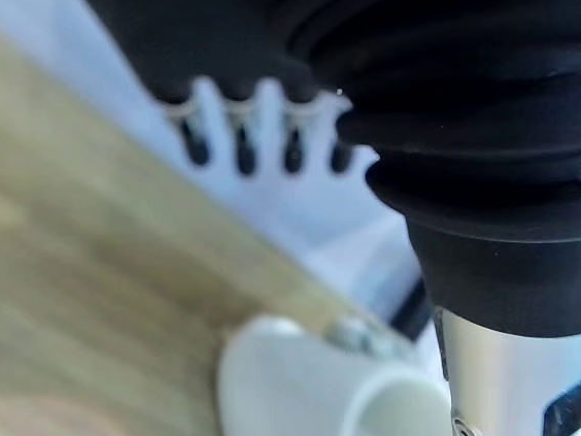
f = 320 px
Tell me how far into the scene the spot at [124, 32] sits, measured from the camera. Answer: roughly 88 mm
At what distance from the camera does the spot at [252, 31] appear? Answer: roughly 80 mm
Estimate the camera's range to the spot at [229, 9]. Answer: roughly 75 mm
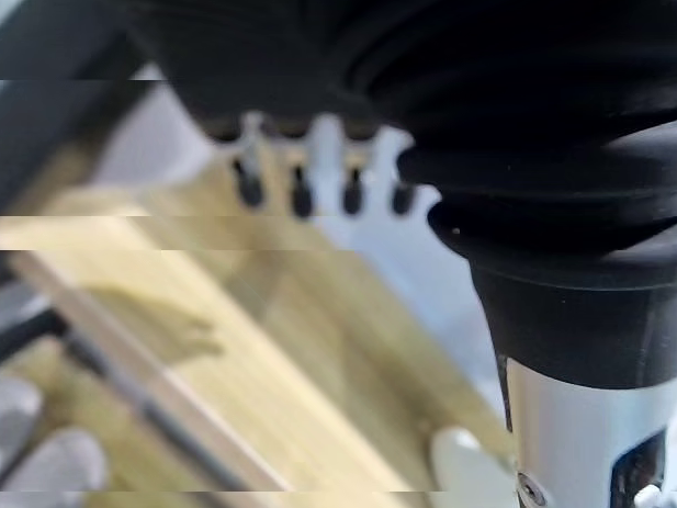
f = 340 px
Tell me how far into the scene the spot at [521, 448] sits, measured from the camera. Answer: roughly 109 mm
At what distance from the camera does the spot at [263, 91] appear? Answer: roughly 90 mm
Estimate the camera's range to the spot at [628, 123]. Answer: roughly 55 mm
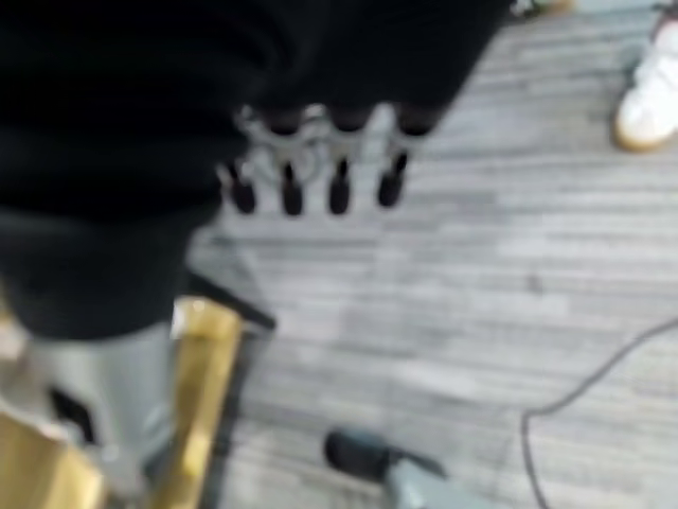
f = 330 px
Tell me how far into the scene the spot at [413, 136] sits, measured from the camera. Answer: roughly 133 mm
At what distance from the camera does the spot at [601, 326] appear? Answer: roughly 534 mm
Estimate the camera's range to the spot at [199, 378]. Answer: roughly 591 mm
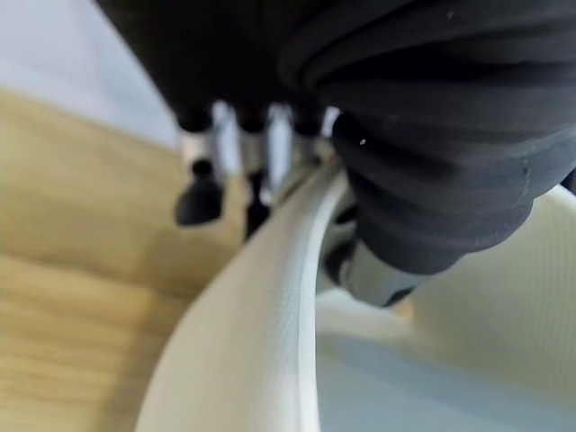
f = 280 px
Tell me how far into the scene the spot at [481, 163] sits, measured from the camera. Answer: roughly 62 mm
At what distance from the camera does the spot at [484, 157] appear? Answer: roughly 60 mm
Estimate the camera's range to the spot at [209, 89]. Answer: roughly 94 mm
